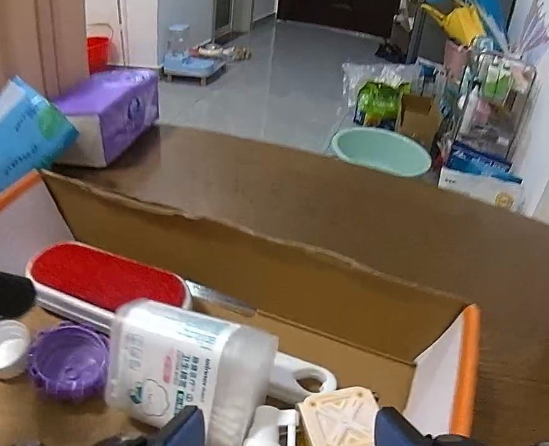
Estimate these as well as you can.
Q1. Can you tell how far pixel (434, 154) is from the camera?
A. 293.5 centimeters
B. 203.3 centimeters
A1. B

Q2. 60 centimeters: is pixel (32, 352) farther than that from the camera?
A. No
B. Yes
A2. A

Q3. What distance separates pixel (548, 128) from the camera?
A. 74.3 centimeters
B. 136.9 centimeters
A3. B

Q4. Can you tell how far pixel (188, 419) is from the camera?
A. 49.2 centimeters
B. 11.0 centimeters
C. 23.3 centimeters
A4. B

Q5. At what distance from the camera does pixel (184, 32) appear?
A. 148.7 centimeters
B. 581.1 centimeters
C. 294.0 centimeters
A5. C

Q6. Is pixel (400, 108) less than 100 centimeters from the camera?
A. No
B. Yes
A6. A

